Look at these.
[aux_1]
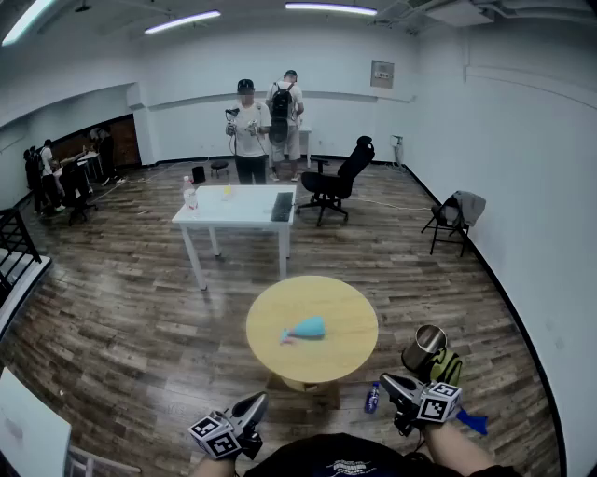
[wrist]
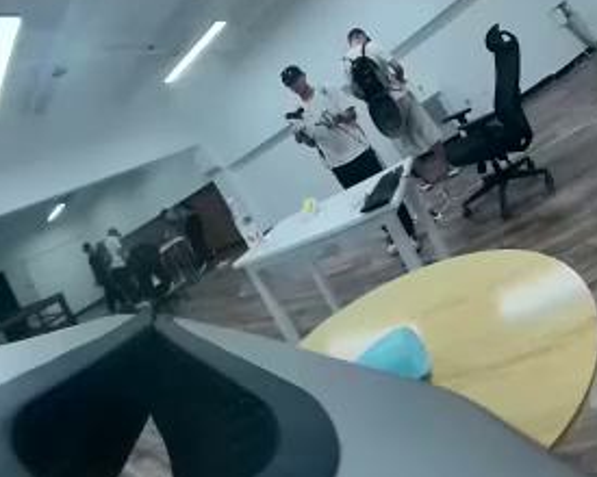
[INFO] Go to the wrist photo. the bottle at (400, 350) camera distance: 0.61 m
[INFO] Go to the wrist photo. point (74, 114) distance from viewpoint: 3.96 m
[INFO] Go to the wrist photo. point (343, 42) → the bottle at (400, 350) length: 5.12 m
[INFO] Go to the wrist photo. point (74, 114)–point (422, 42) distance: 5.36 m
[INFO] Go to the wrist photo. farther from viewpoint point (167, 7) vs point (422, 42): Point (422, 42)
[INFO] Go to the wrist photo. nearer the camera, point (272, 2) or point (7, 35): Point (7, 35)
